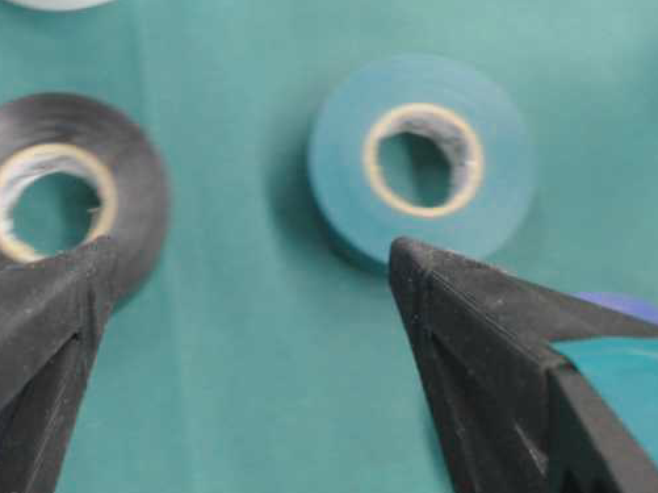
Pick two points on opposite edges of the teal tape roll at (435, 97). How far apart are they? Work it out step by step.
Actual span ≈ 7.1 cm
Edges: (309, 170), (530, 147)
Span in the image = √((530 - 309)² + (170 - 147)²) = 222 px
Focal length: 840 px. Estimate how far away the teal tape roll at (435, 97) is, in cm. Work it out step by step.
Depth = focal length · actual span / span in the image = 840 · 7.1 / 222 = 26.9 cm
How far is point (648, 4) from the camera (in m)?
0.300
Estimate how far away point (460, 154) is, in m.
0.268
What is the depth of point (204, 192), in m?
0.268
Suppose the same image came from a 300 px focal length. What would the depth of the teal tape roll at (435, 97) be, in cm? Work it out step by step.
Depth = focal length · actual span / span in the image = 300 · 7.1 / 222 = 9.6 cm
